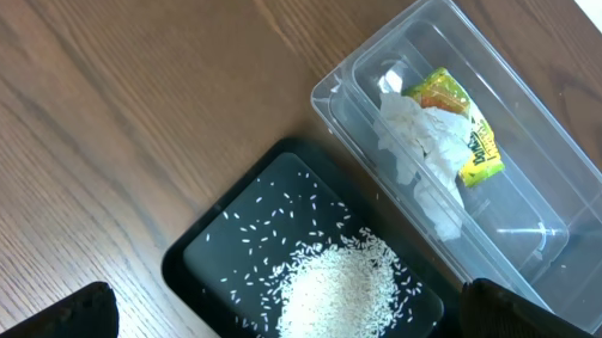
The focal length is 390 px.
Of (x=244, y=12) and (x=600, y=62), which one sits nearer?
(x=244, y=12)

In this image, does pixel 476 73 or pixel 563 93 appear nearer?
pixel 476 73

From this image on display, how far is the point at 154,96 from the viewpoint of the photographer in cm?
39.3

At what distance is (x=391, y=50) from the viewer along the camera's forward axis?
0.430 meters

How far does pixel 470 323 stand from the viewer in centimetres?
9.5

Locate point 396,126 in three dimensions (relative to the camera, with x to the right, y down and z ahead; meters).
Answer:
(0.097, -0.044, 0.398)

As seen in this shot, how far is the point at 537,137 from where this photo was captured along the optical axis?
0.387 metres

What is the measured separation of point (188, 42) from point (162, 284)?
0.250m

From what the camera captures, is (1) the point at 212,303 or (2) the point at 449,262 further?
(2) the point at 449,262

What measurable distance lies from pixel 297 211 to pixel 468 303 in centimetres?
31.3

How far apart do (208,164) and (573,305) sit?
383 millimetres

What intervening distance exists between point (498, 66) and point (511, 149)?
12.0 centimetres

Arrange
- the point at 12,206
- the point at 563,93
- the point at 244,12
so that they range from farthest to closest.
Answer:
the point at 563,93
the point at 244,12
the point at 12,206

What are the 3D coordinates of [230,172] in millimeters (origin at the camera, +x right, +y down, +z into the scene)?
(-73, 4, 399)

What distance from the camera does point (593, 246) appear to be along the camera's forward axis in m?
0.414

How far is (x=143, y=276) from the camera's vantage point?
370 mm

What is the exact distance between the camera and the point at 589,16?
1.697 ft

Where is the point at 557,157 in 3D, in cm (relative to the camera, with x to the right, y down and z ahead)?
(25.0, -1.2, 38.7)

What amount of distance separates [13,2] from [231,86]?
0.766ft

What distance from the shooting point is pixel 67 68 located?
14.93 inches

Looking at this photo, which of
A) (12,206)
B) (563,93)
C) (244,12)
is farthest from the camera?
(563,93)

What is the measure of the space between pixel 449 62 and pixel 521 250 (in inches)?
8.98

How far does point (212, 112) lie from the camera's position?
402 mm
